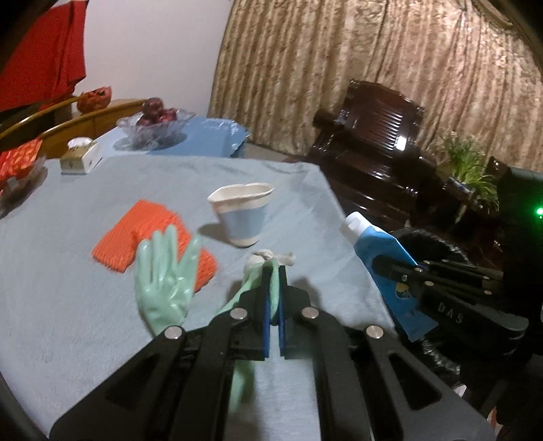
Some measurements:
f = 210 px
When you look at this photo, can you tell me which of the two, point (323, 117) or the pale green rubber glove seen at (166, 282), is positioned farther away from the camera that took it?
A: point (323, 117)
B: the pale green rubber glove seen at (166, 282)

A: point (323, 117)

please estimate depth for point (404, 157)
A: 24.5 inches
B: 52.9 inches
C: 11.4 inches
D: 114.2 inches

B: 52.9 inches

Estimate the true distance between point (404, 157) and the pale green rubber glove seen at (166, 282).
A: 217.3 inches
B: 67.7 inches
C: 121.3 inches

B: 67.7 inches

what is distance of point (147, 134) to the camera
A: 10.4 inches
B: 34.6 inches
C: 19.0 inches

C: 19.0 inches

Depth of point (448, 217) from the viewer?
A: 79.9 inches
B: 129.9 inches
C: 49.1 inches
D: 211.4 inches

C: 49.1 inches

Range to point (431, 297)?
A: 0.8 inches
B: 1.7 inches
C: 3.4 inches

C: 3.4 inches

